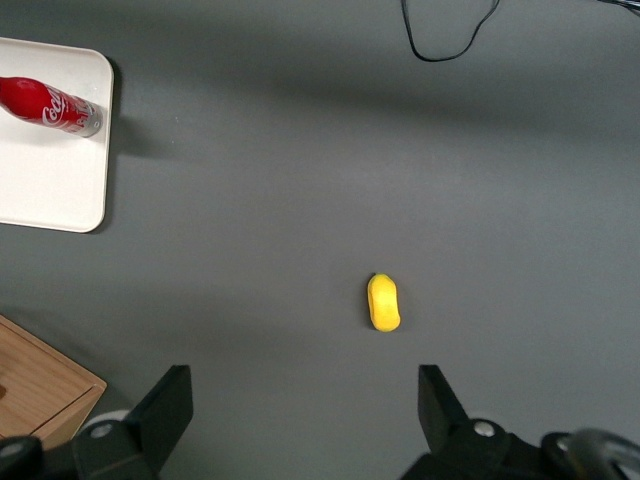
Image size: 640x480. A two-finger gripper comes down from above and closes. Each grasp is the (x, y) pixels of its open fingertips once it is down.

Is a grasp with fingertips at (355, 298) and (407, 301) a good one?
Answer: Yes

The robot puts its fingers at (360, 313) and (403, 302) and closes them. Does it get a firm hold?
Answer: Yes

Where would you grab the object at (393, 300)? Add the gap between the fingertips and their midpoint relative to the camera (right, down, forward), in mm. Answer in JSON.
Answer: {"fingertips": [[361, 303], [401, 298]], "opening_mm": 61, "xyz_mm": [87, 92, 586]}

